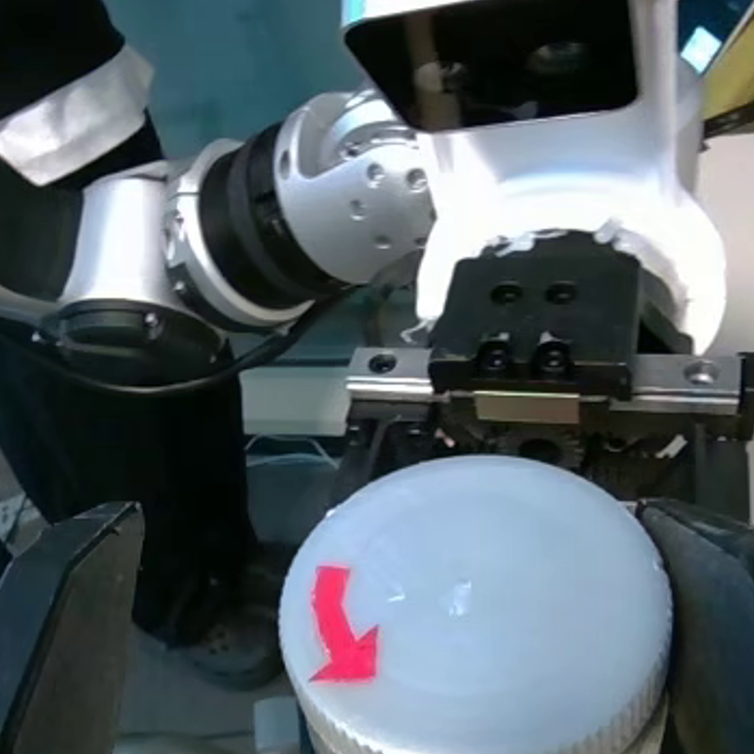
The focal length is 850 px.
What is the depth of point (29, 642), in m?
0.089
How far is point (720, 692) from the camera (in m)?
0.098
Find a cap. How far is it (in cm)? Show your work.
Location: (478, 612)
Endpoints: (281, 629), (668, 629)
Size in pixels = 668 - 281 = 387 px
True size ≈ 4.7 cm
Distance = focal length · true size / size in pixels = 850 · 4.7 / 387 = 10.3 cm
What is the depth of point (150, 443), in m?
0.993
